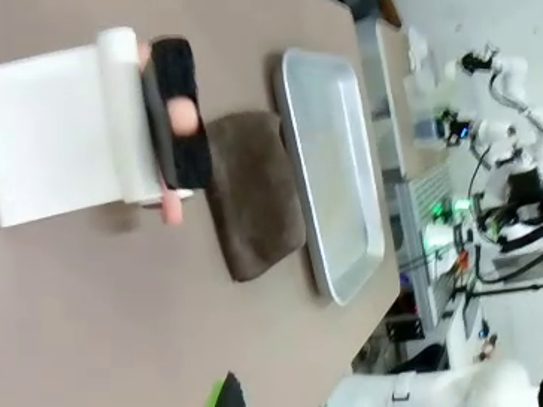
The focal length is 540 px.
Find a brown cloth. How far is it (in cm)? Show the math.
Pixel: (251, 193)
Endpoints: (231, 114), (273, 264)
Span in the image = sqrt((273 - 231)**2 + (264 - 114)**2) = 156 px
True span ~ 17.1 cm
Distance = focal length * true span / span in the image = 540 * 17.1 / 156 = 59.2 cm
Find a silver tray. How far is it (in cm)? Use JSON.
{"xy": [316, 85], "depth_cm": 84.5}
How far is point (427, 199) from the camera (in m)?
2.31
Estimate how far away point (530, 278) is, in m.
2.71
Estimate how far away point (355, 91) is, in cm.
95.6
